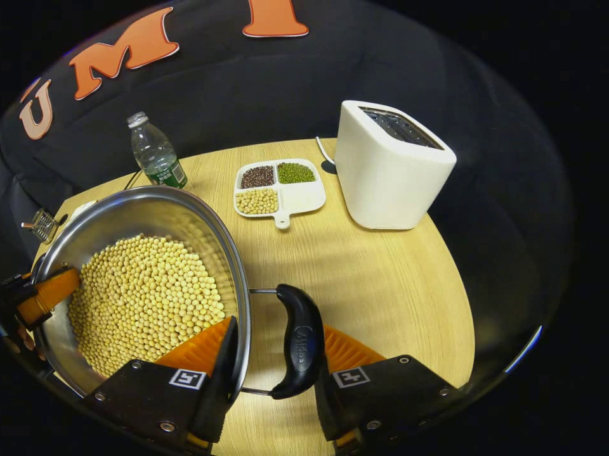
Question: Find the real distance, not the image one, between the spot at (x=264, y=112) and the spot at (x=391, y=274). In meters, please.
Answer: 0.508m

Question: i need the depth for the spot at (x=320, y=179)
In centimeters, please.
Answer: 35.1cm

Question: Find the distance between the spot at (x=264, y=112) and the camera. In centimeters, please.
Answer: 45.3cm

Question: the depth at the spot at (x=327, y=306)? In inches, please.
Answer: 9.0in

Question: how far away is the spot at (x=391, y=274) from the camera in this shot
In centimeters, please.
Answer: 25.6cm

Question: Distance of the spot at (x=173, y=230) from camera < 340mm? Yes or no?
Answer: yes

